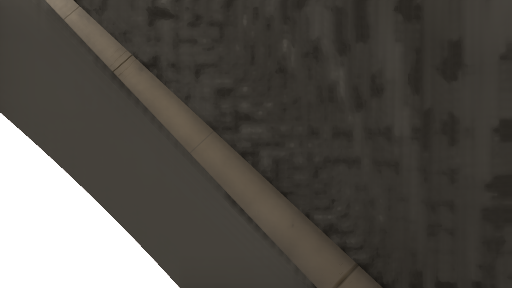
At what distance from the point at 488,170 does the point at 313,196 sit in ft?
1.681

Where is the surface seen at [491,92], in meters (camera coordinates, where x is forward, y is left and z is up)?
(0.160, -0.088, 0.019)

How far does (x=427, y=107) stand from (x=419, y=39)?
45mm

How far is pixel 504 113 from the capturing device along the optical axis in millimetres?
163

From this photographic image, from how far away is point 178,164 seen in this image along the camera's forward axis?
109 mm

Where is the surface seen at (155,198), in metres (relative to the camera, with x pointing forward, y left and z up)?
(0.033, 0.008, -0.004)

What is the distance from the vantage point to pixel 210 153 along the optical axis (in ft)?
4.200

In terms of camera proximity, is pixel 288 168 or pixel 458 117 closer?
pixel 458 117

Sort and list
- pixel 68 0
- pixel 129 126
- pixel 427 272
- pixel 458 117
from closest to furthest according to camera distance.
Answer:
pixel 129 126, pixel 458 117, pixel 427 272, pixel 68 0

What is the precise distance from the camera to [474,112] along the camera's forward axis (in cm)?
17.8

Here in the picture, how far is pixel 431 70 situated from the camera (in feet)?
0.590

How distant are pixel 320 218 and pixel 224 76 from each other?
42.9 cm

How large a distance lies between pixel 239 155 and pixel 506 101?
42.88 inches

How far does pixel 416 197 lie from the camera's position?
313 millimetres

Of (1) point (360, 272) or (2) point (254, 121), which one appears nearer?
(2) point (254, 121)

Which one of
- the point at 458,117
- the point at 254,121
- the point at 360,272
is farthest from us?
the point at 360,272

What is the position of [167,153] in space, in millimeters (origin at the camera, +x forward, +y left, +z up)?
(107, 22, -2)

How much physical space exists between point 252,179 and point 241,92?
66.4 cm

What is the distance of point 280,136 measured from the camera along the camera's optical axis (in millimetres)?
547

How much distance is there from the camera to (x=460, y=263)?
350 millimetres

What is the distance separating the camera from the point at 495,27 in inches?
5.32

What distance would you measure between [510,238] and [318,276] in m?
0.772
